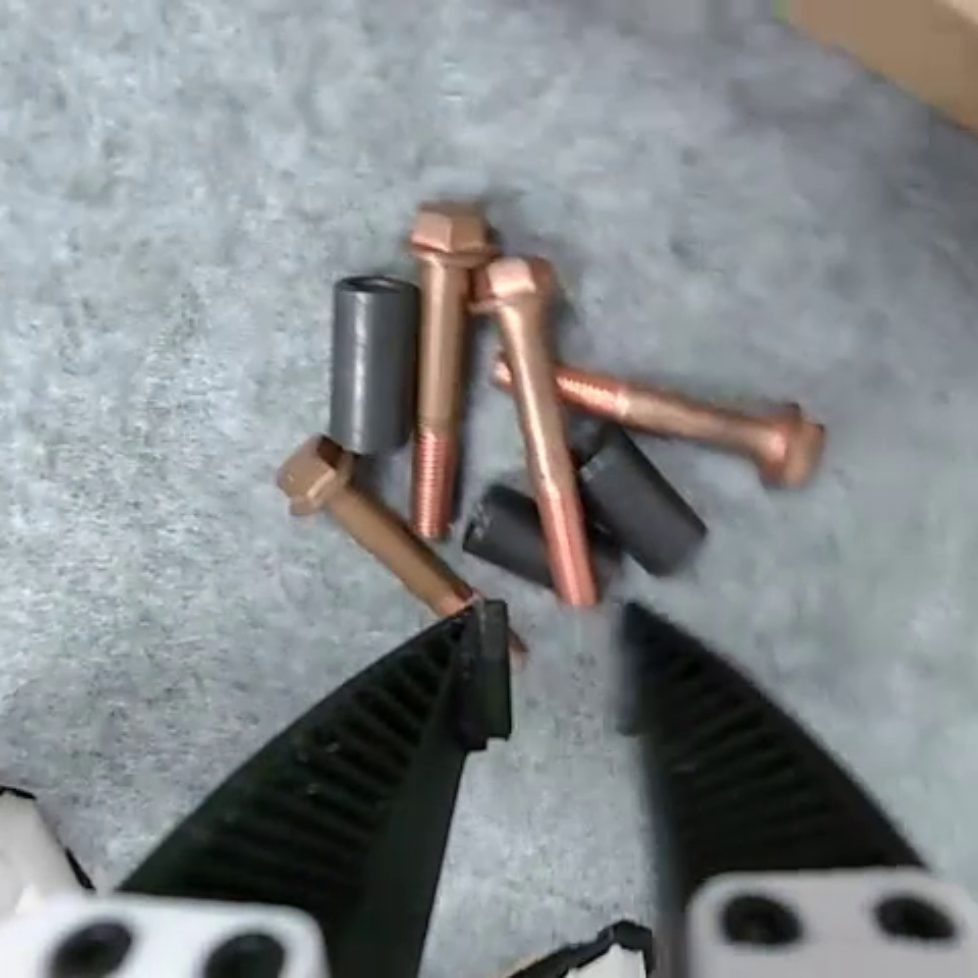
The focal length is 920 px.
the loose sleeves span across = 1.7 centimeters
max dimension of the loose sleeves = 3.7 centimeters
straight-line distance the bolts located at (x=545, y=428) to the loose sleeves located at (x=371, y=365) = 3.8 centimeters
